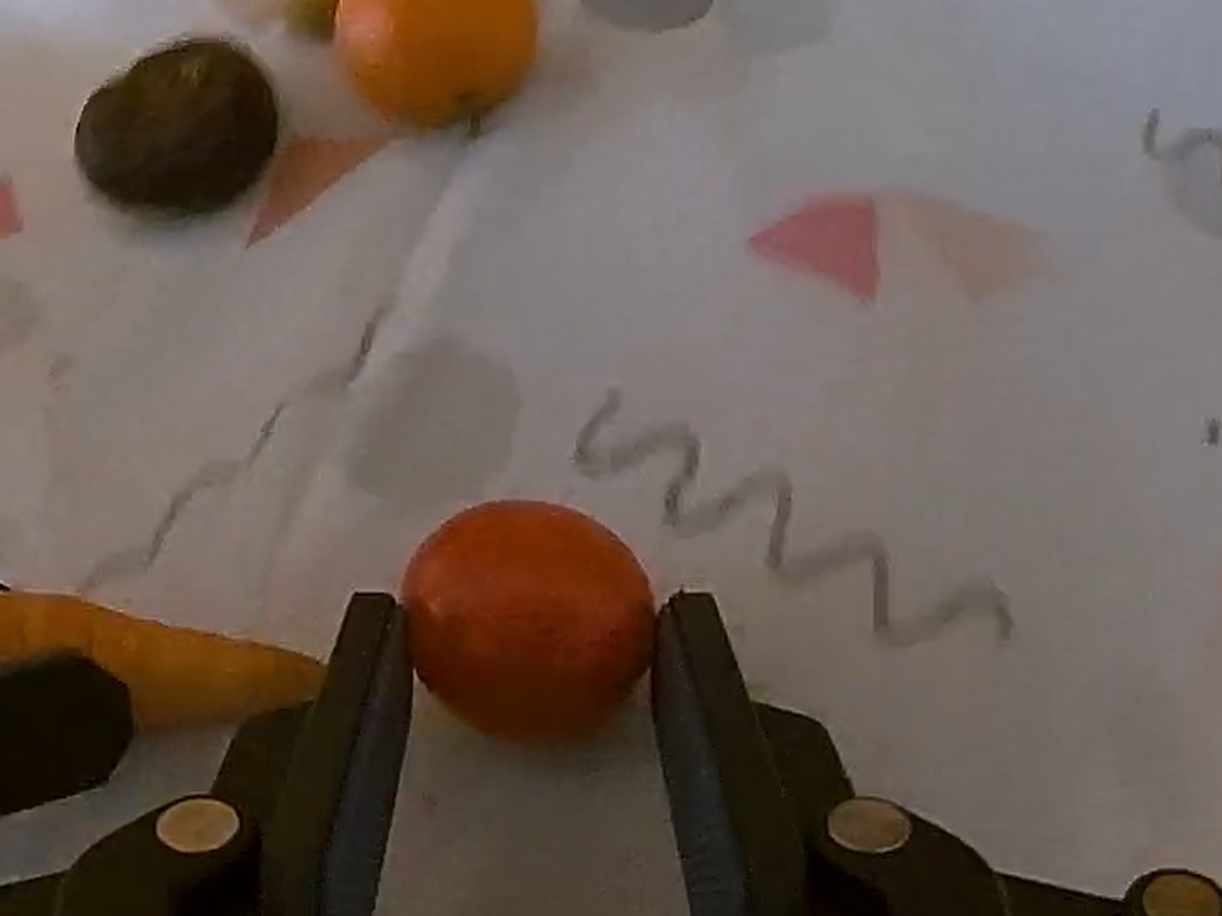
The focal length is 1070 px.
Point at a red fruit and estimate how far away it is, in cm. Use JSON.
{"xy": [528, 610], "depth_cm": 11.3}
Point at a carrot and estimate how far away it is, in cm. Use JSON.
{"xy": [182, 673], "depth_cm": 13.0}
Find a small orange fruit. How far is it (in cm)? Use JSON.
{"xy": [441, 25], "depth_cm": 19.2}
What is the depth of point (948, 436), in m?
0.14
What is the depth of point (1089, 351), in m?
0.15
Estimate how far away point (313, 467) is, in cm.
16.4
